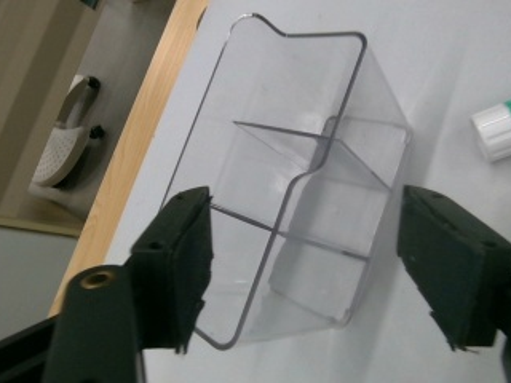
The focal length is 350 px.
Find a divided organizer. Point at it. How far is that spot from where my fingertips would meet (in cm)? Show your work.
Where the fingertips would meet: pixel (301, 211), depth ≈ 11.2 cm
Divided organizer: pixel (296, 142), depth ≈ 16.1 cm
Forward = object depth - fingertip depth = 16.1 - 11.2 = 4.9 cm
Right of the fingertips ≈ 0.2 cm
Down from the fingertips ≈ -2.9 cm
Total distance = √(forward² + right² + down²) = √(4.9² + 0.2² + (-2.9)²) = 5.7 cm
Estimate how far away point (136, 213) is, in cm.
32.8
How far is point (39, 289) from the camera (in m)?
1.276
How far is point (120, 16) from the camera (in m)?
1.888
